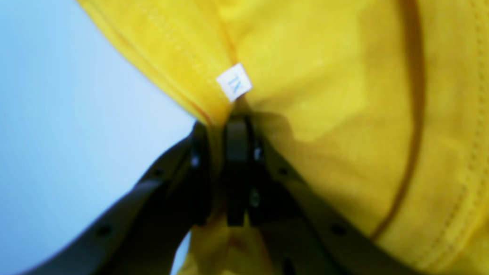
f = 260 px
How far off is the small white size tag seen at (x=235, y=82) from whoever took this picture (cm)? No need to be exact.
Around 11 centimeters.

